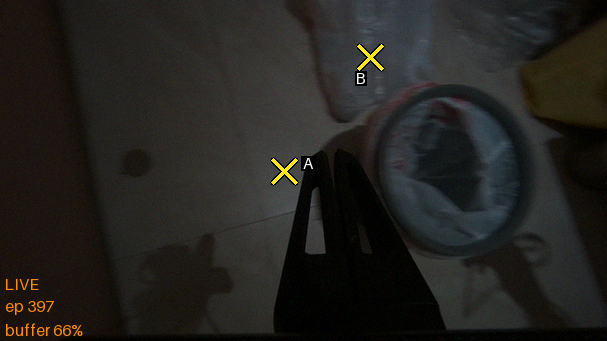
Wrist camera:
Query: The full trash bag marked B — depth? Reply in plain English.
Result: The distance between the lens and the full trash bag marked B is 68.2 cm.
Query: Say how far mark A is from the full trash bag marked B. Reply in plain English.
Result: The real-world distance between mark A and the full trash bag marked B is approximately 31.9 cm.
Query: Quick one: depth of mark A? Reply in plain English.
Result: Mark A appears at a camera distance of 70.3 cm.
